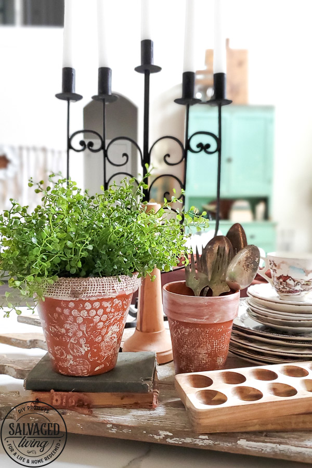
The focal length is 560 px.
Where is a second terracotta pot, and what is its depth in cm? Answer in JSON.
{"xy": [199, 327], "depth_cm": 78.2}
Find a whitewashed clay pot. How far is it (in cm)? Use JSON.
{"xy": [86, 323], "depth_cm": 71.8}
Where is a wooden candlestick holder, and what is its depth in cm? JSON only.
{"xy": [151, 318], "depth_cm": 90.9}
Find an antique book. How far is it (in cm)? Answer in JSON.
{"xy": [99, 387], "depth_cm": 72.9}
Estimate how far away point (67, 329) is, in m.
0.72
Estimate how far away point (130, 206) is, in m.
0.77
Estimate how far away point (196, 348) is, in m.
0.79
